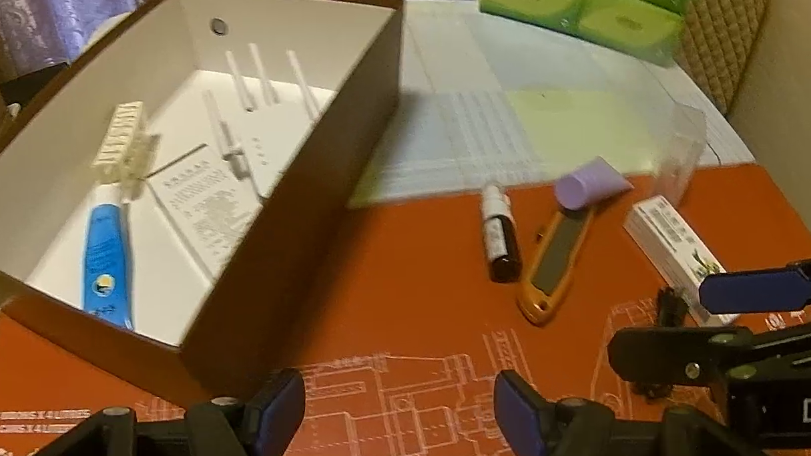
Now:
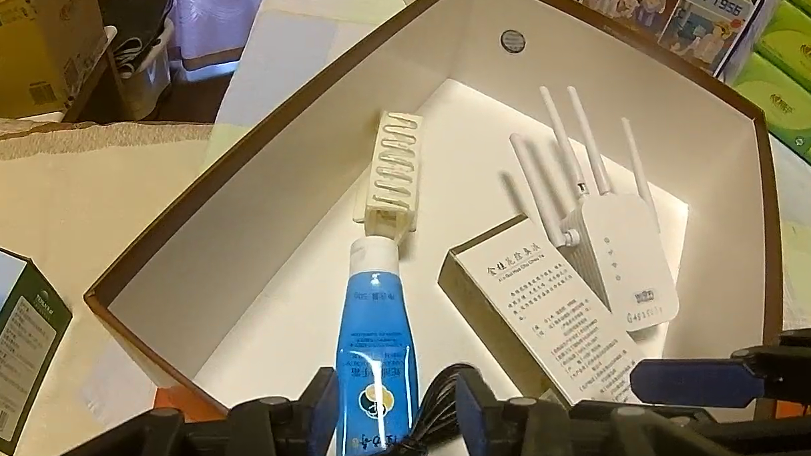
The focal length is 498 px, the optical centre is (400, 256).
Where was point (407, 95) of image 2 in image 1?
[150, 91]
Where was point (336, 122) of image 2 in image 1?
[69, 119]
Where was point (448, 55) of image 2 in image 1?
[179, 52]
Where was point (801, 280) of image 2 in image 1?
[545, 135]
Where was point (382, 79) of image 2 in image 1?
[103, 84]
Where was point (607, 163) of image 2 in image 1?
[317, 91]
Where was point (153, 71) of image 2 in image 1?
hidden
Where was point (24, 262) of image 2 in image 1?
out of view
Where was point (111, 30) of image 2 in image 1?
[14, 107]
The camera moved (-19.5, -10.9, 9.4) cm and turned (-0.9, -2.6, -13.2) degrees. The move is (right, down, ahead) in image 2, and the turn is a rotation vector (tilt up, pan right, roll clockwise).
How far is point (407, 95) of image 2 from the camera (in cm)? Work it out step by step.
In image 1: (150, 91)
Lens distortion: too large to triangulate
Depth by eye ≈ 33.8 cm
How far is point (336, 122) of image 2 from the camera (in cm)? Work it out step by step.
In image 1: (69, 119)
Lens distortion: too large to triangulate
Depth by eye ≈ 25.6 cm
